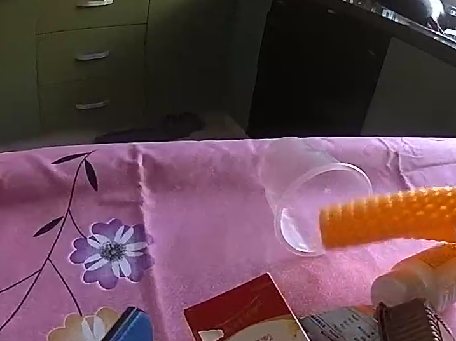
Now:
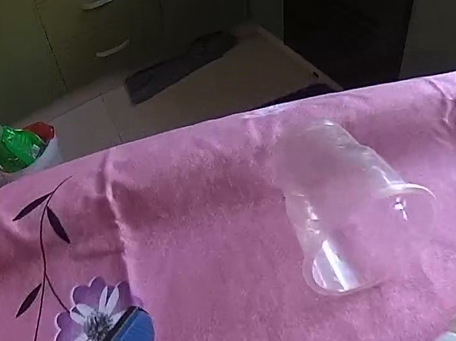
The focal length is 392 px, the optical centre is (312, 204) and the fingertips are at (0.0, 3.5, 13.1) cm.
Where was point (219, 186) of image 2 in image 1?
[222, 176]
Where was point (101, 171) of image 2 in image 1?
[133, 147]
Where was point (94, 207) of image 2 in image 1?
[126, 168]
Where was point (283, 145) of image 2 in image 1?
[271, 158]
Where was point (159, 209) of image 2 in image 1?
[175, 182]
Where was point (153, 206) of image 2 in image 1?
[170, 179]
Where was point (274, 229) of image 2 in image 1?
[259, 211]
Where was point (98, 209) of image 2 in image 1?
[128, 170]
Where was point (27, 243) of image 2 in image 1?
[61, 181]
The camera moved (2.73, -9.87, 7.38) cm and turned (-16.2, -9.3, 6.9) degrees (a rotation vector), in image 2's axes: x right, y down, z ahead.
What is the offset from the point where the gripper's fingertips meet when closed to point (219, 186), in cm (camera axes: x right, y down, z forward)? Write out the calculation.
In image 1: (222, 176)
Lens distortion: small
With the camera's turn undone = (222, 176) rotated by (16.2, 9.3, -6.9) degrees = (274, 69)
Shift in y = 69 − 186 = -117 px
Pixels from centre = 69 − 204 = -135 px
Depth = (focal length × move down − pixels from centre × move ahead) / shift = (392 × (-9.87) − (-135) × 7.38) / (-117) = (-3869.04 − (-996.3)) / (-117) = -2872.74 / (-117) = 24.6 cm
Right of the camera = (x − centre x) × depth / focal length = (219 − 312) × 24.6 / 392 = -5.8 cm
Down from the camera = (y − centre y) × depth / focal length = (186 − 204) × 24.6 / 392 = -1.1 cm
Offset = (right, down, depth) − fingertips = (-5.8, -1.1, 24.6) − (0.0, 3.5, 13.1) = (-5.8, -4.6, 11.5) cm
Between the fingers? no
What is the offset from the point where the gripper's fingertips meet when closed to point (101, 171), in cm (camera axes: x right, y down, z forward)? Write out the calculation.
In image 1: (133, 147)
Lens distortion: noticeable, but triangulation still works here
With the camera's turn undone = (133, 147) rotated by (16.2, 9.3, -6.9) degrees = (183, 53)
Shift in y = 53 − 171 = -118 px
Pixels from centre = 53 − 204 = -151 px
Depth = (focal length × move down − pixels from centre × move ahead) / shift = (392 × (-9.87) − (-151) × 7.38) / (-118) = (-3869.04 − (-1114.38)) / (-118) = -2754.66 / (-118) = 23.3 cm
Right of the camera ≈ -14.0 cm
Down from the camera ≈ -2.2 cm
Offset = (right, down, depth) − fingertips = (-14.0, -2.2, 23.3) − (0.0, 3.5, 13.1) = (-14.0, -5.7, 10.2) cm
Between the fingers? no
